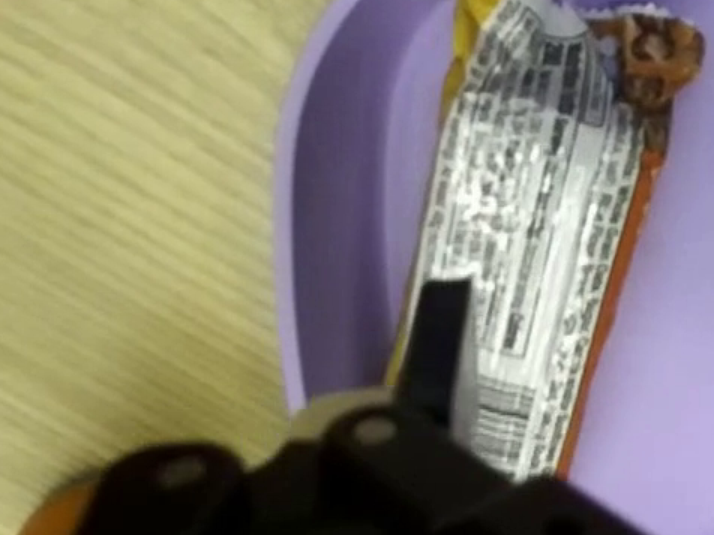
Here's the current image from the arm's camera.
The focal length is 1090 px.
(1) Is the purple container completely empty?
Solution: No, something is inside it.
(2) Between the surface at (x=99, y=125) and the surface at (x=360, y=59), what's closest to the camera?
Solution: surface at (x=360, y=59)
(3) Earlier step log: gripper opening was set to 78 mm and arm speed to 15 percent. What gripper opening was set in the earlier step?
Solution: The gripper opening was set to 78 mm.
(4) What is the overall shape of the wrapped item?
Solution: Long and rectangular
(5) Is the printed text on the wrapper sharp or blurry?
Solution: Blurry
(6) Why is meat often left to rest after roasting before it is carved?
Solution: Resting helps the meat keep more of its juices when it is cut.
